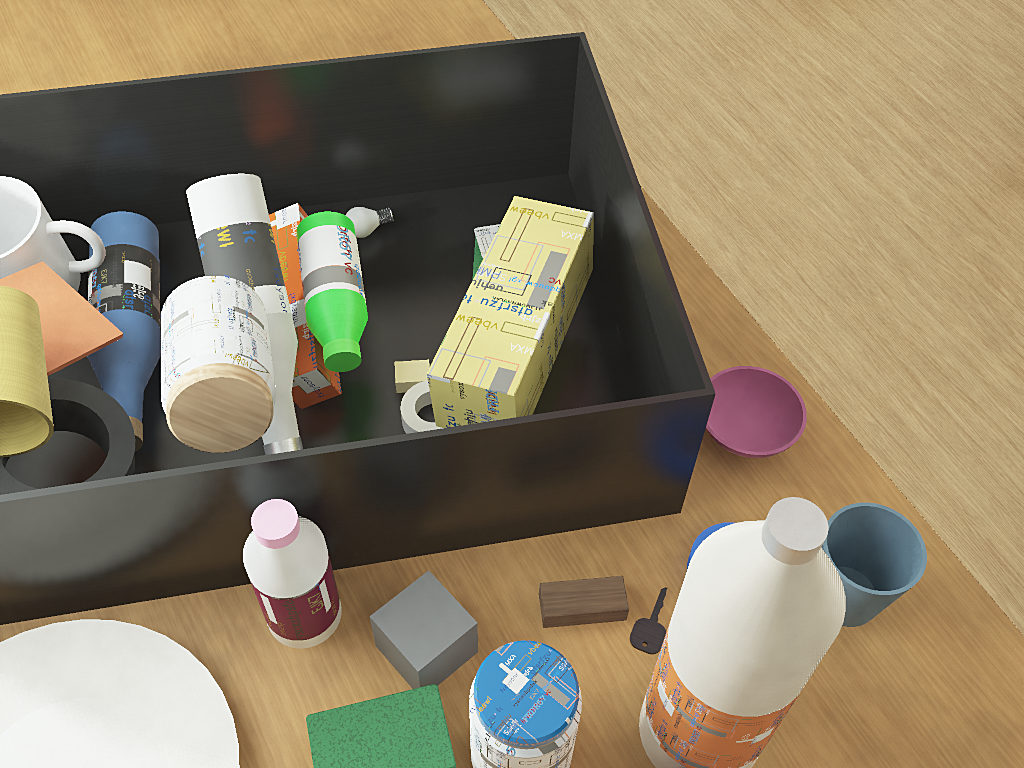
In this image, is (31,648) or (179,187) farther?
(179,187)

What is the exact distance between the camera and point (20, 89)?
1.194 metres

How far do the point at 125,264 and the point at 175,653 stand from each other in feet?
1.156

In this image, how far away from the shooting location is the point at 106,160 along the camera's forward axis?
39.64 inches

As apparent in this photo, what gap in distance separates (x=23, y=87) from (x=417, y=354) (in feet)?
1.842

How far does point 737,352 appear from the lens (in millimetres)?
1009

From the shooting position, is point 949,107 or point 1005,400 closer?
point 1005,400

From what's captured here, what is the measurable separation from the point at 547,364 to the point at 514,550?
0.151 meters

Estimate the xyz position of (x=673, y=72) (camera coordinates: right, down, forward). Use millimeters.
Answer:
(334, -644, 2316)

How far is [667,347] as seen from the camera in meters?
0.859

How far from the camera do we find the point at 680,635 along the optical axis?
64.5 cm

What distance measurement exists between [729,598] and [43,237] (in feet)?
2.109

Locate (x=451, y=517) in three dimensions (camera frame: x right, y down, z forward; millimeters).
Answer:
(-46, 101, 844)

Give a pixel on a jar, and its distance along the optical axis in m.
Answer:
[216, 365], 0.751 m

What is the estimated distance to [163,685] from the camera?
807mm

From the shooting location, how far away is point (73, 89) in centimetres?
94.2

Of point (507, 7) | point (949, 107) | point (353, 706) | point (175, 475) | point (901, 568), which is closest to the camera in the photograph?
point (175, 475)

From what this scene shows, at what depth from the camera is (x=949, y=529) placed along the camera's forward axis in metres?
1.709
